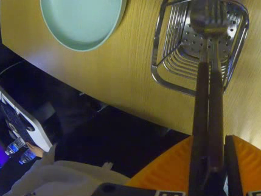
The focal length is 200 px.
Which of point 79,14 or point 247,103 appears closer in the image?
point 247,103

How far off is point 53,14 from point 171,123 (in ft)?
1.07

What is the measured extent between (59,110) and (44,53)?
2.544 ft

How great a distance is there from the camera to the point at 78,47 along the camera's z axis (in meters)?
0.34

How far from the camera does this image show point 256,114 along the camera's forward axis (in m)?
0.27

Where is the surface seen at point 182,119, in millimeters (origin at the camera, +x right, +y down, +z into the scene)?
(90, 45, 344)

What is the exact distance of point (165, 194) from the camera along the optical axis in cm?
7.7

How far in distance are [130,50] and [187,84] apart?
0.354ft

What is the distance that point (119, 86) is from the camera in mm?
368

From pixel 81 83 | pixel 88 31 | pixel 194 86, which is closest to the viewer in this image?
pixel 194 86

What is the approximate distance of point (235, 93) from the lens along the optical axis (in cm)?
26.2

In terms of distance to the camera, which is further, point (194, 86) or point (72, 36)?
point (72, 36)

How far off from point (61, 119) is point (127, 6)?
3.565 ft

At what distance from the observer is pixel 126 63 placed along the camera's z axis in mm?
326

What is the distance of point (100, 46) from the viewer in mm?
335

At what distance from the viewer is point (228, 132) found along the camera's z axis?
1.030 feet

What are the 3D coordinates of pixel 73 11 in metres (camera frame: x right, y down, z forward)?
(-0.114, -0.161, 0.317)

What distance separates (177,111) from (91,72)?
18.5cm

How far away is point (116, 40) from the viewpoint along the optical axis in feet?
1.01

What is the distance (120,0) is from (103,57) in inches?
4.65

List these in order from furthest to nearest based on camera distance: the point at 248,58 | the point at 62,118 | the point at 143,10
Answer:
1. the point at 62,118
2. the point at 143,10
3. the point at 248,58

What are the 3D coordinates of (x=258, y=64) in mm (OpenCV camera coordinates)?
(165, -47, 218)

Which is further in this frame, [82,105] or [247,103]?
[82,105]
